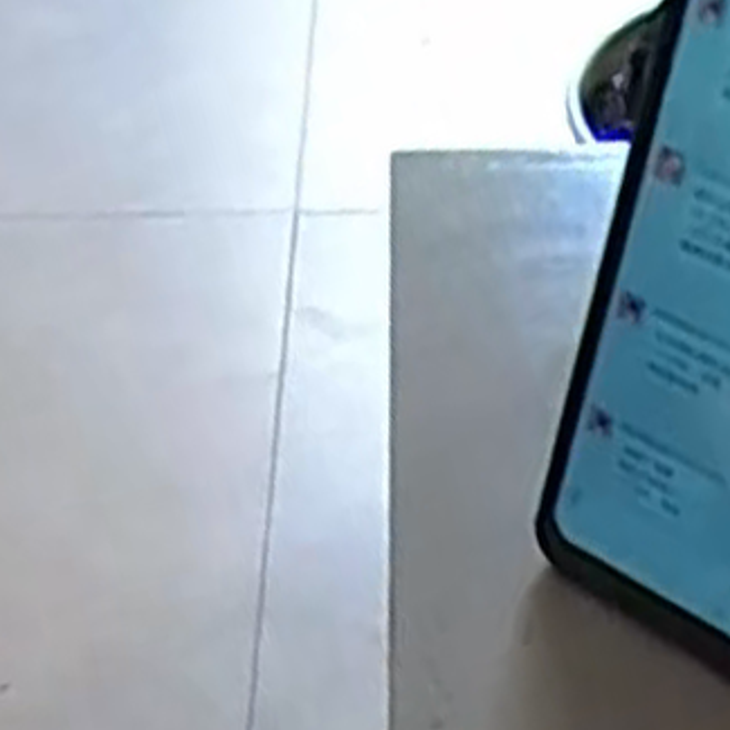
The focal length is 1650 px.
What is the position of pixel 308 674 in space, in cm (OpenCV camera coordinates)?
(-4.0, 21.9, 115.6)

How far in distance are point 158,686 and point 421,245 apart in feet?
2.248

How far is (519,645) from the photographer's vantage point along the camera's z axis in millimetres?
400

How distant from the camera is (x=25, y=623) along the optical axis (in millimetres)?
1176

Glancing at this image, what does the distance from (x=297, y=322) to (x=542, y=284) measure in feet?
3.141

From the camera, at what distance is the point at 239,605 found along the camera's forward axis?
118.6 cm

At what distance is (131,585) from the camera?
122.2 centimetres

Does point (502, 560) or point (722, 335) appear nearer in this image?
point (722, 335)

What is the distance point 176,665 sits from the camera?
1.152 metres

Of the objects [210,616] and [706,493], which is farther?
[210,616]

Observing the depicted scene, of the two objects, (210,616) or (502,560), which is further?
(210,616)

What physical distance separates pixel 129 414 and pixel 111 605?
0.283 meters

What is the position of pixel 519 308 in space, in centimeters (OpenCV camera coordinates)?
(4.7, -1.7, 50.0)

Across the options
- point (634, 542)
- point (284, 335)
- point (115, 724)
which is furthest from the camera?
point (284, 335)

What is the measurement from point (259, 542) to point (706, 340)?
35.49 inches

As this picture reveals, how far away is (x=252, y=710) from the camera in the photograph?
1.134m

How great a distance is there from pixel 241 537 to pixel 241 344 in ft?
0.878

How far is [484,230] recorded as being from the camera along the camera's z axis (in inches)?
20.85

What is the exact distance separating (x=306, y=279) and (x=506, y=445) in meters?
1.069

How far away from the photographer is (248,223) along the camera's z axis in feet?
5.202

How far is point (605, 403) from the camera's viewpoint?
0.385m

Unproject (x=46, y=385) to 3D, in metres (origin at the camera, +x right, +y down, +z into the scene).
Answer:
(-0.282, 0.019, 1.480)

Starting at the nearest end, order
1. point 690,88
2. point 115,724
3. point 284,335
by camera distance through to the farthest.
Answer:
point 690,88 < point 115,724 < point 284,335
